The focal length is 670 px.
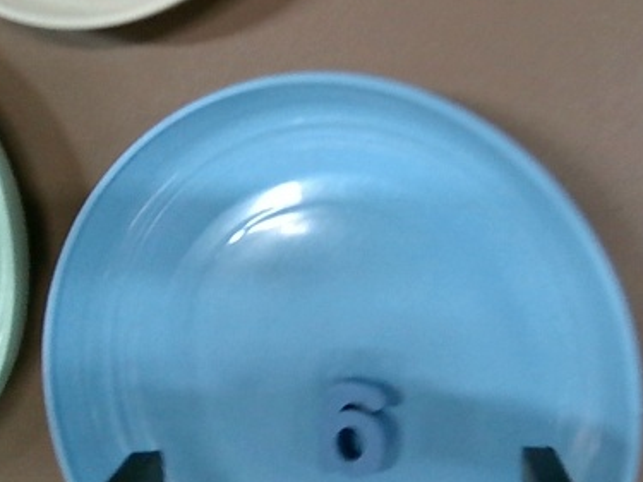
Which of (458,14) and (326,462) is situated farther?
(326,462)

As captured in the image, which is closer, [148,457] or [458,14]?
[148,457]

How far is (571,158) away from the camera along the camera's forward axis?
201 millimetres

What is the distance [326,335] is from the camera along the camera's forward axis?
22.9 centimetres

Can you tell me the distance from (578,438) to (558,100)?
0.104 metres

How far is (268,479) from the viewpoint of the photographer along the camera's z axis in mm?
241

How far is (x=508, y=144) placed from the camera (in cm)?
18.6

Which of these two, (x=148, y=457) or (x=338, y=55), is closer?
(x=148, y=457)

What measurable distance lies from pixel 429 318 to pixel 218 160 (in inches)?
3.50

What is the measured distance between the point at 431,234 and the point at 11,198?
15.5 centimetres

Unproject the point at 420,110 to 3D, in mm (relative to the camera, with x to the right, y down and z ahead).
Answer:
(30, -39, 198)

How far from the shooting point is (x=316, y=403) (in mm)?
233

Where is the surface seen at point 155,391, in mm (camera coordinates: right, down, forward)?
(-61, 55, 253)

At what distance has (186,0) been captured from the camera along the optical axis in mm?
243

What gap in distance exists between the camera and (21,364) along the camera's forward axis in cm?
28.2

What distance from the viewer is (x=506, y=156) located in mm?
189

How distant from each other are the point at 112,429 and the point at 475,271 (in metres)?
0.145

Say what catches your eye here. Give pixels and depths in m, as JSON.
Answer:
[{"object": "blue plate", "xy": [350, 237], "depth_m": 0.223}]
